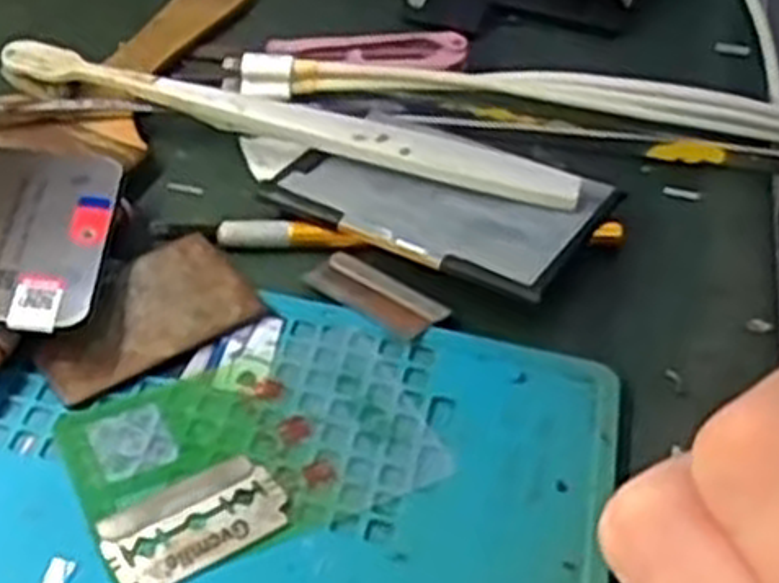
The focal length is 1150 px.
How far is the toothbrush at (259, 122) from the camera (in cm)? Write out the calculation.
Edge pixels: (0, 52), (580, 192)
True size across the view ≈ 18.4 cm
Apparent size = √((580 - 0)² + (192 - 52)²) = 597 px
Distance from the camera = focal length × true size / apparent size = 1150 × 18.4 / 597 = 35.4 cm
